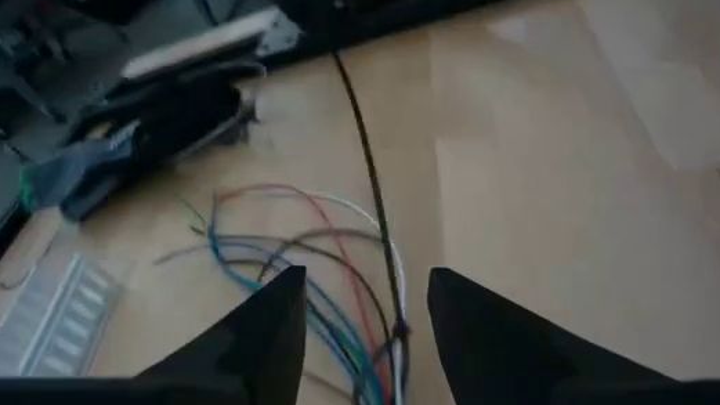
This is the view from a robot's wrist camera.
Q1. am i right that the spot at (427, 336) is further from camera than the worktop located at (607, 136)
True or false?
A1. false

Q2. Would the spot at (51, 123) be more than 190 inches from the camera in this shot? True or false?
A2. false

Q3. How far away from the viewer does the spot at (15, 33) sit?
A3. approx. 309.9 centimeters

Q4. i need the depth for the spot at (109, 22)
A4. approx. 19.1 centimeters

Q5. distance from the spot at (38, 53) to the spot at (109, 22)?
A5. approx. 403.7 centimeters

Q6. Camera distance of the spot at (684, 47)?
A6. approx. 32.4 centimeters

